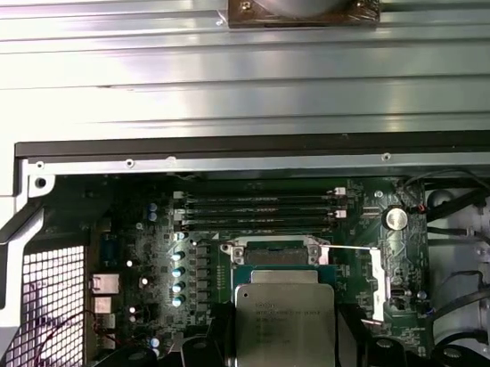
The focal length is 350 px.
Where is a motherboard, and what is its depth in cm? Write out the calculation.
Location: (288, 249)
Edges: (118, 281), (428, 283)
Apparent span = √((428 - 118)² + (283 - 281)²) = 310 px
Actual span ≈ 28.5 cm
Distance from the camera = focal length · actual span / apparent span = 350 · 28.5 / 310 = 32.2 cm
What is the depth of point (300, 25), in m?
0.360
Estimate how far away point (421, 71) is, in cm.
35.5
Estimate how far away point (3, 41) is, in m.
0.369
